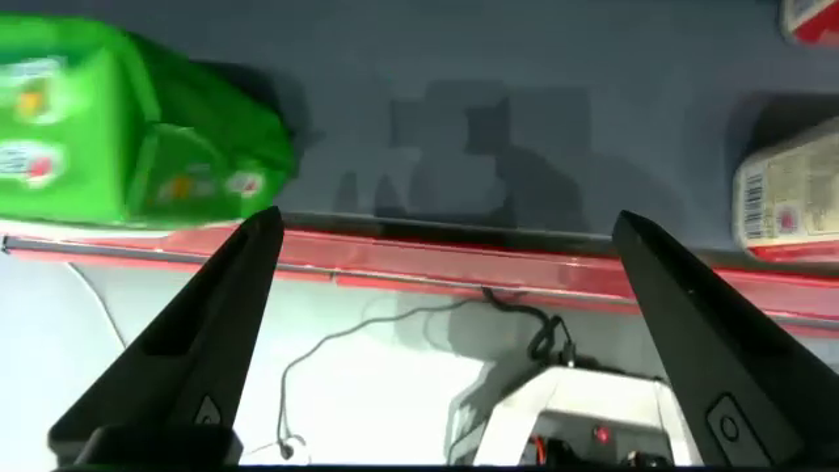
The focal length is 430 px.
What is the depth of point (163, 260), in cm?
26.3
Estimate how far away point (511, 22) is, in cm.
22.9
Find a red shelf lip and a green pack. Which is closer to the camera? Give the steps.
Red shelf lip: at (581, 281), depth: about 22.5 cm
Green pack: at (140, 148), depth: about 13.6 cm
Compare the depths: 13.6 < 22.5
Answer: green pack
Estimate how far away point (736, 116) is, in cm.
21.6
